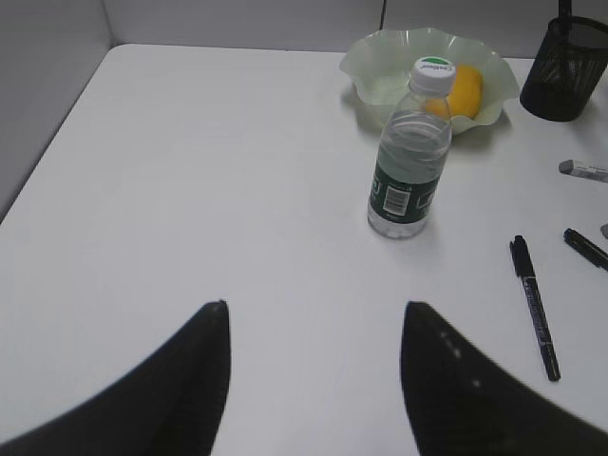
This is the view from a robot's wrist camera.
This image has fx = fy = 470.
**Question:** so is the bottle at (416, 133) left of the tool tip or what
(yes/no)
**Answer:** No

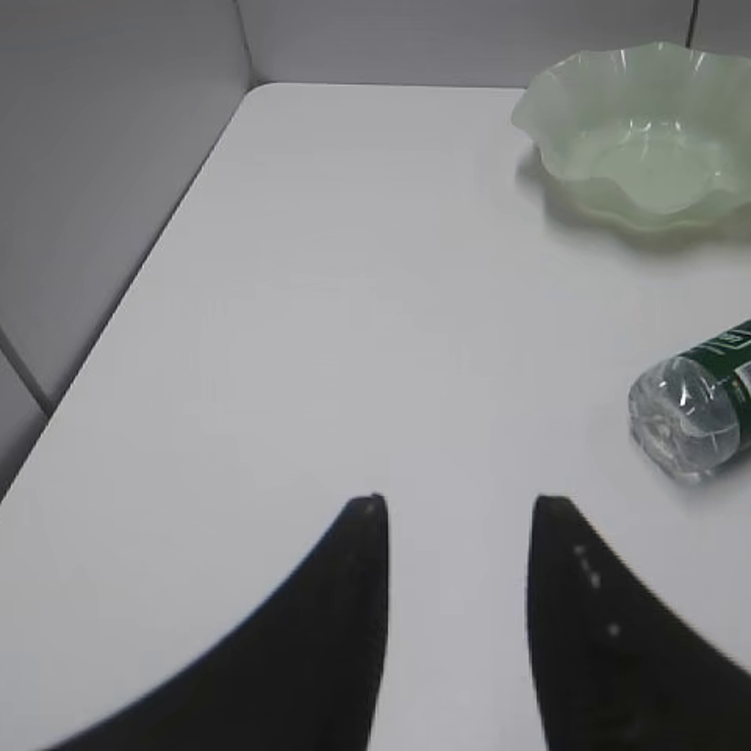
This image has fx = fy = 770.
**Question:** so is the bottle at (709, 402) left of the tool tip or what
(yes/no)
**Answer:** No

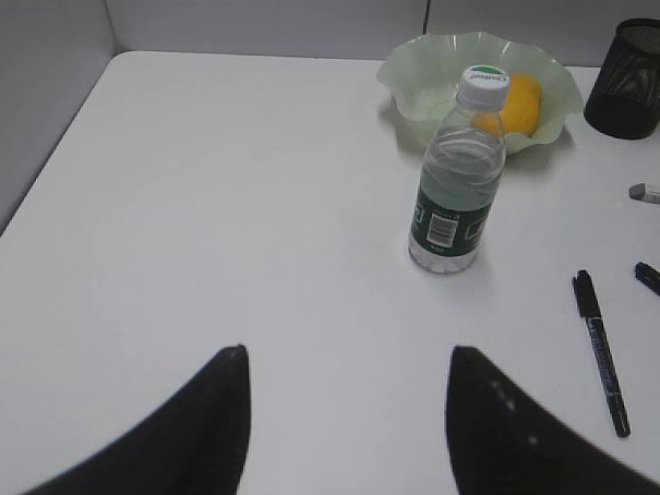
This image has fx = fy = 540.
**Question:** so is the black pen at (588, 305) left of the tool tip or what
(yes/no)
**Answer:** No

